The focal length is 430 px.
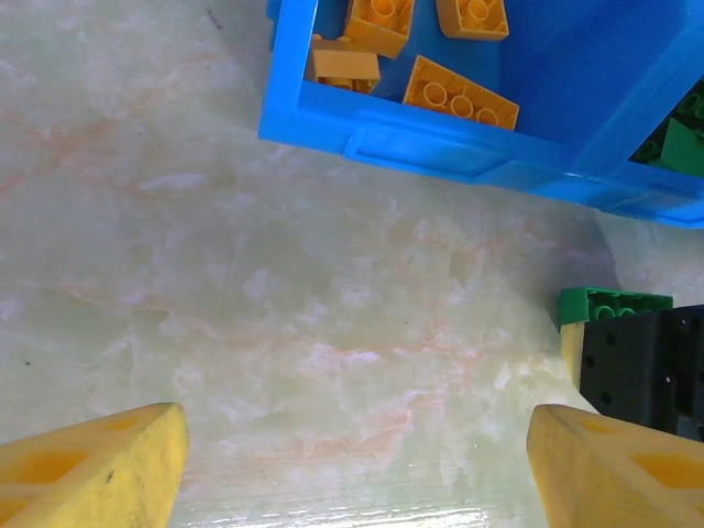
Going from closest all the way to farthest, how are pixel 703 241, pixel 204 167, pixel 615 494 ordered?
pixel 615 494 → pixel 204 167 → pixel 703 241

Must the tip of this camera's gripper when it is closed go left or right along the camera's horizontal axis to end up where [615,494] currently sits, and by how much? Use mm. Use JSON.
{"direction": "right", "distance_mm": 39}

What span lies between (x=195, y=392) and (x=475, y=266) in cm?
16.0

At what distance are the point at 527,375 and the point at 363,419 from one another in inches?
3.93

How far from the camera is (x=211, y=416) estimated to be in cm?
19.4

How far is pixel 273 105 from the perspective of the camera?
0.164 m

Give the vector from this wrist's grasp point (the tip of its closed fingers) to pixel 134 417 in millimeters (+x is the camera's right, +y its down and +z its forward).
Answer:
(-43, 0, -13)

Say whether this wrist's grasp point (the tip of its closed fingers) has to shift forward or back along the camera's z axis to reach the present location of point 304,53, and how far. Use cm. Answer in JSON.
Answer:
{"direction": "forward", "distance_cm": 5.5}

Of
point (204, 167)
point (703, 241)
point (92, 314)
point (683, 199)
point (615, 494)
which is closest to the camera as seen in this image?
point (615, 494)

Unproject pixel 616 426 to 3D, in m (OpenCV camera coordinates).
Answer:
(0.048, 0.030, 0.078)

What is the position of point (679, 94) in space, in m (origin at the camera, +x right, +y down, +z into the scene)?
(0.134, -0.069, 0.175)

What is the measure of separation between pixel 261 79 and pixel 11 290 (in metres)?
0.149

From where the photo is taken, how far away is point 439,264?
0.238 meters

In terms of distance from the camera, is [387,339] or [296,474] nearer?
[296,474]

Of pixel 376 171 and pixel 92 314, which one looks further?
pixel 376 171

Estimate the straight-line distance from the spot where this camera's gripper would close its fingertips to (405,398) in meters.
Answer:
0.135

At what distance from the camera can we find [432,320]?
0.232m

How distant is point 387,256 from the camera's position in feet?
0.754

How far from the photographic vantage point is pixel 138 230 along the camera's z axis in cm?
19.6

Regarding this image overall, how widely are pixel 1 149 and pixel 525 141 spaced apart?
231 mm

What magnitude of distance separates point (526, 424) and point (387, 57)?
0.218 m

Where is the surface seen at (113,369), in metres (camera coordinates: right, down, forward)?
(-0.103, 0.045, 0.185)

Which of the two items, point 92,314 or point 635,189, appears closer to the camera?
point 92,314

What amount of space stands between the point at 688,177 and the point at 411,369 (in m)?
0.178

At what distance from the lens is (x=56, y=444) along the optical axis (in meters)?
0.071

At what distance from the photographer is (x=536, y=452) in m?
0.091

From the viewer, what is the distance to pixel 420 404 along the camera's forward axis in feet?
0.734
